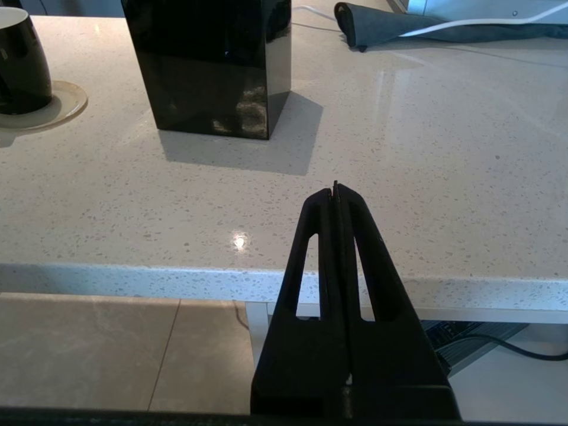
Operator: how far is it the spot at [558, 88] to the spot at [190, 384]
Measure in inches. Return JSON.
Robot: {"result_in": 41.6}
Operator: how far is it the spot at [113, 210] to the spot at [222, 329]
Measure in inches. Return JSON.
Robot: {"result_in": 36.2}
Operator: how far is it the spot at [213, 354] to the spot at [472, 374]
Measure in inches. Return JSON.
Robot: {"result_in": 29.4}
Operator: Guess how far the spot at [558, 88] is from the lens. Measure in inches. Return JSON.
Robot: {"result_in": 18.7}
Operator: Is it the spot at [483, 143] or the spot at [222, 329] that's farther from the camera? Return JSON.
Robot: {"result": "spot at [222, 329]"}
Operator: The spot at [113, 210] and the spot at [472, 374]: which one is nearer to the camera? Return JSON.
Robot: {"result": "spot at [113, 210]"}
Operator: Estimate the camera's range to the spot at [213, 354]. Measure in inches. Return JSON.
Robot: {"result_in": 44.0}
